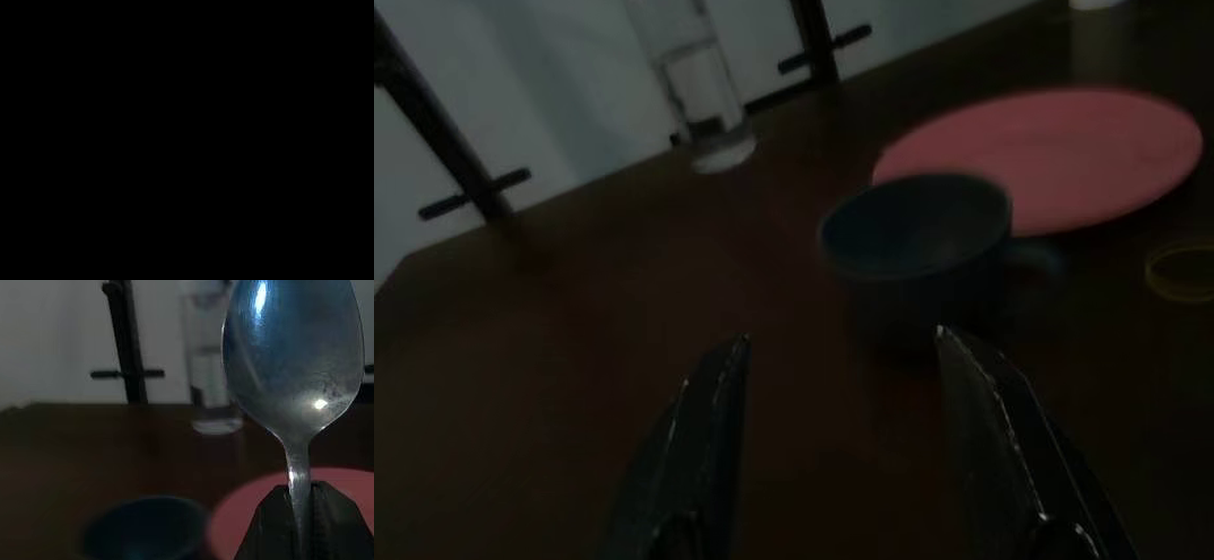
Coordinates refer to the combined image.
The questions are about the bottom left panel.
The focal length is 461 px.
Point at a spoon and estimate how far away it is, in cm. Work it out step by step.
Position in the image: (292, 344)
Edge pixels: (234, 397), (354, 397)
Apparent size = 354 - 234 = 120 px
Actual size ~ 3.4 cm
Distance from the camera = focal length * actual size / apparent size = 461 * 3.4 / 120 = 13.1 cm
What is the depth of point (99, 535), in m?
0.351
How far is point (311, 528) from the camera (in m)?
0.094
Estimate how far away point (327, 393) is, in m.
0.126
